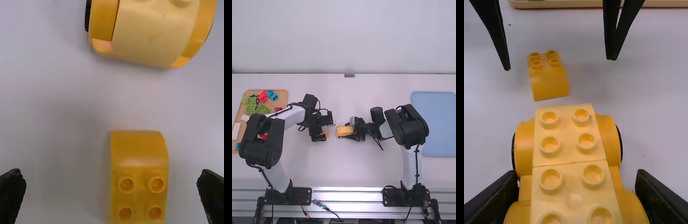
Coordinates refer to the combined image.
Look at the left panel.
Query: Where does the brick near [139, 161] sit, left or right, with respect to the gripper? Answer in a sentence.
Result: The brick near [139, 161] is positioned to the gripper's right.
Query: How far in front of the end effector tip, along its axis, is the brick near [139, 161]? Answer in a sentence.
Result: The approach depth from the fingertips to the brick near [139, 161] is about 0.6 centimeters.
